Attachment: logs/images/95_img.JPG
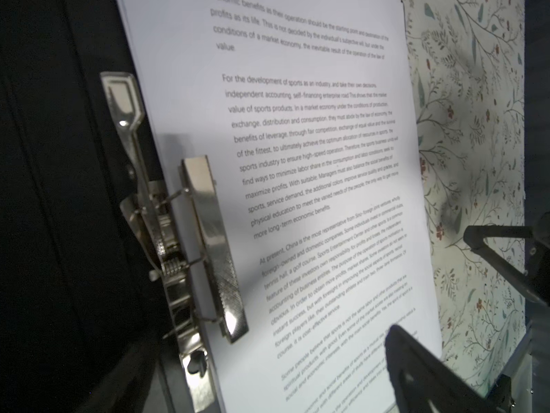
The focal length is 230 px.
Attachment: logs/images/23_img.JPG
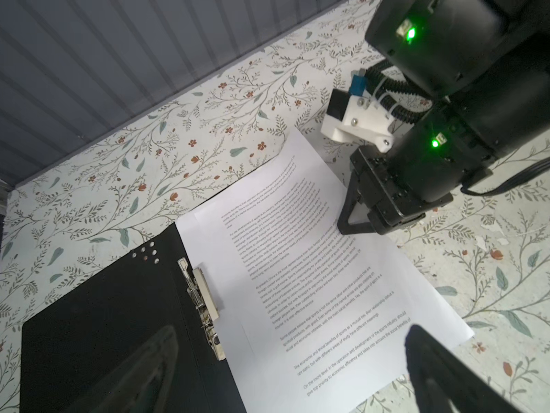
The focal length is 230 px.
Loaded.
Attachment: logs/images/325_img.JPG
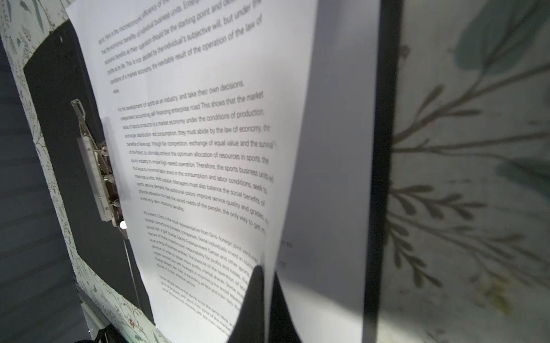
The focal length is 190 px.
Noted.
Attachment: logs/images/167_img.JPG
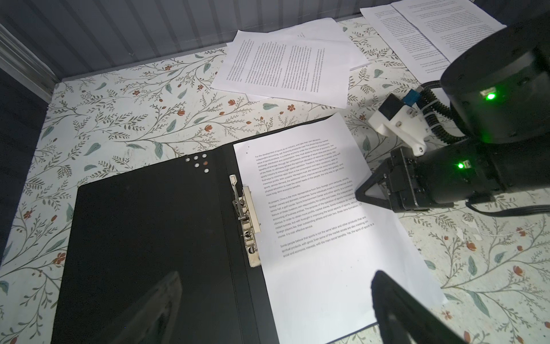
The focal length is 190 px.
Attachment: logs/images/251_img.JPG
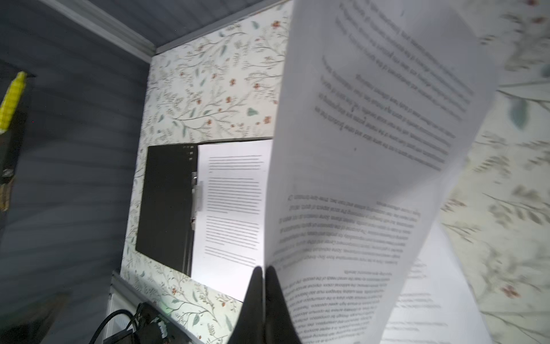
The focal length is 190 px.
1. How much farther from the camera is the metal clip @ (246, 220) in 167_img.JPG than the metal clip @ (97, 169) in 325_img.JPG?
13.8 centimetres
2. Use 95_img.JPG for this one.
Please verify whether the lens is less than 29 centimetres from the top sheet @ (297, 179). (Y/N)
Y
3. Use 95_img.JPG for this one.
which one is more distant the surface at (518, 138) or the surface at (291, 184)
the surface at (518, 138)
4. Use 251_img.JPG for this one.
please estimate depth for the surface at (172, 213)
52.3 centimetres
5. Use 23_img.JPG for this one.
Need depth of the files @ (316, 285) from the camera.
28.6 centimetres
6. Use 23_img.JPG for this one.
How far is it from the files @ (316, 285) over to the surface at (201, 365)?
16.4 centimetres
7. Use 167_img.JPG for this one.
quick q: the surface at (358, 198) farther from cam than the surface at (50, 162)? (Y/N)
N
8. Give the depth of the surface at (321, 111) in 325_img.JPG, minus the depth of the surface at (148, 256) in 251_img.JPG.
-48.1 centimetres
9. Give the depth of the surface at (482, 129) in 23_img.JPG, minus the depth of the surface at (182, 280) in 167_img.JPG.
-13.0 centimetres
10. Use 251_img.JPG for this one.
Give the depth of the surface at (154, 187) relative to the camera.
57.8 centimetres
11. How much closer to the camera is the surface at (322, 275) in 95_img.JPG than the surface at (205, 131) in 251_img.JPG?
34.2 centimetres
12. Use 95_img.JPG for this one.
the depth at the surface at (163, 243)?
9.1 centimetres
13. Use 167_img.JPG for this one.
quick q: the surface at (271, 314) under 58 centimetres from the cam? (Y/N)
Y
